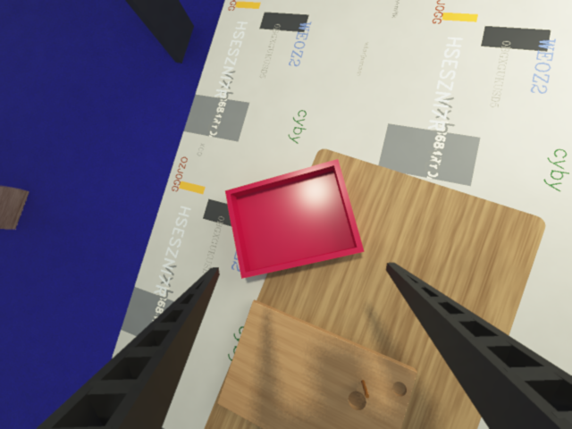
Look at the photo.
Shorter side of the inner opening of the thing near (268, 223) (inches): 4.1 inches
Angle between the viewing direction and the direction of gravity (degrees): 12°
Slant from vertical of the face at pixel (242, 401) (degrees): 90°
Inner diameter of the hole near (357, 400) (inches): 0.8 inches
